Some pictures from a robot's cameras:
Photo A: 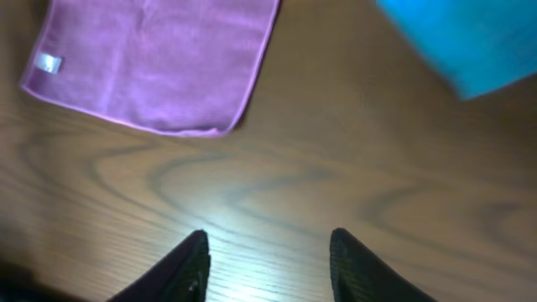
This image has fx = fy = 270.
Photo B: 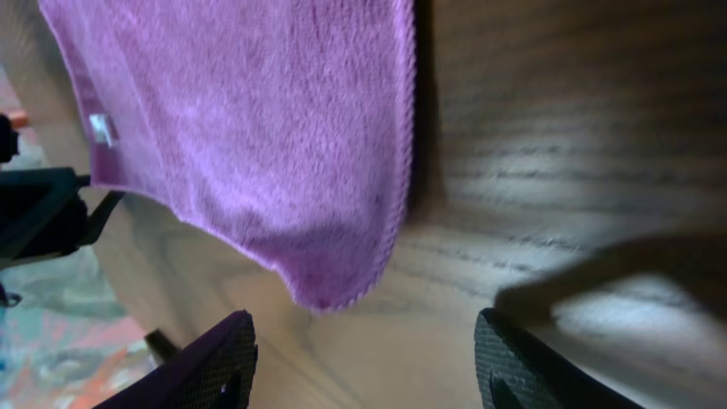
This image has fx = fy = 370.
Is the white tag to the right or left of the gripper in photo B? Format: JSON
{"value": "left"}
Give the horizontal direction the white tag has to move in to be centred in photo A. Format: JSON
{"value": "right"}
